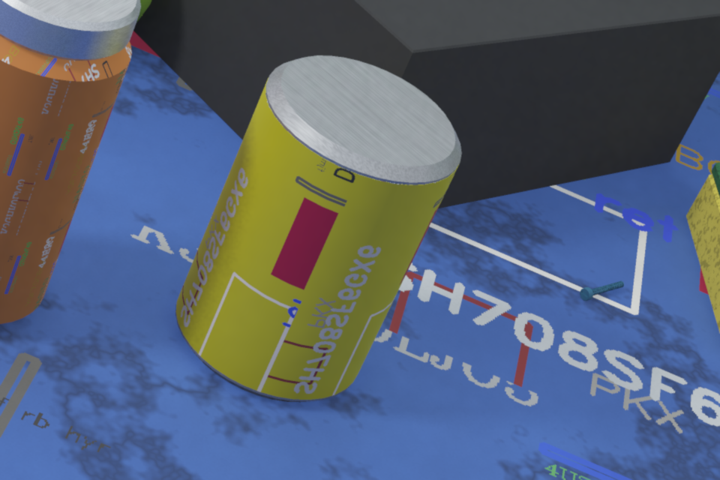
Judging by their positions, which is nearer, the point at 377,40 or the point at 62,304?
the point at 62,304

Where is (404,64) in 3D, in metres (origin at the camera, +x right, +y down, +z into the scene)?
(0.018, -0.070, 0.820)

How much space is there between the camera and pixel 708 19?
95.9 cm

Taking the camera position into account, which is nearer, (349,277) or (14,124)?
(14,124)

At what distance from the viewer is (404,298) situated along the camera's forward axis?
2.765 ft

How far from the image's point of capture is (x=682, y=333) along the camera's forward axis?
2.961 ft

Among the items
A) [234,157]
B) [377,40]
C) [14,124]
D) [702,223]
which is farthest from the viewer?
[702,223]

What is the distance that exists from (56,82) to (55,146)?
0.03 metres

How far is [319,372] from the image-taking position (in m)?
0.75

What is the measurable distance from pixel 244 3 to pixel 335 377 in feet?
0.66

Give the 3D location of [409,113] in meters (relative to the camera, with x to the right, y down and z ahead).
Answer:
(0.018, -0.045, 0.734)

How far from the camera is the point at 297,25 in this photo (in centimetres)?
86.0

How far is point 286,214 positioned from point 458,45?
6.16 inches

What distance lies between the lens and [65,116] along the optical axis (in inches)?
26.55

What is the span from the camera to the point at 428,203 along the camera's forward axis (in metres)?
0.72

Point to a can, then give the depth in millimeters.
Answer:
[316,227], 710 millimeters

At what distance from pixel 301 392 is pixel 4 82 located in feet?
0.55

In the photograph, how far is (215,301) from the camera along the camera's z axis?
742 mm
